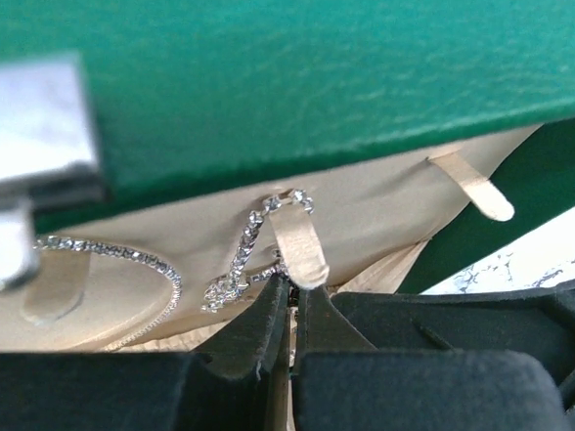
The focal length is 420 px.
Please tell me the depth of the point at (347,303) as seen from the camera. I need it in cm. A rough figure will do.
Maybe 16 centimetres.
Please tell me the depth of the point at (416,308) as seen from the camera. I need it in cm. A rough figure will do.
Maybe 15 centimetres.
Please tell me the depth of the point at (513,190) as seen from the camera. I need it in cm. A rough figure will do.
Maybe 11 centimetres.
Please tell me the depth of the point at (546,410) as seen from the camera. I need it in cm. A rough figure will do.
Maybe 3 centimetres.
